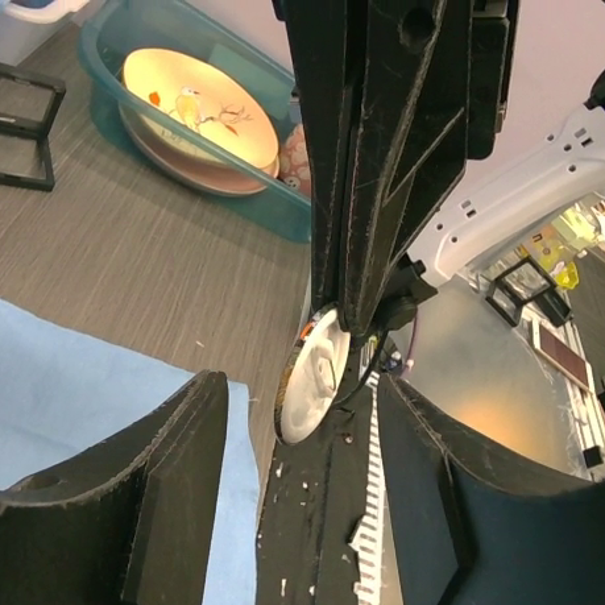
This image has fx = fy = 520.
Input: How distant is the disc from the gripper fingertips? A rough figure will do.
Output: 1 cm
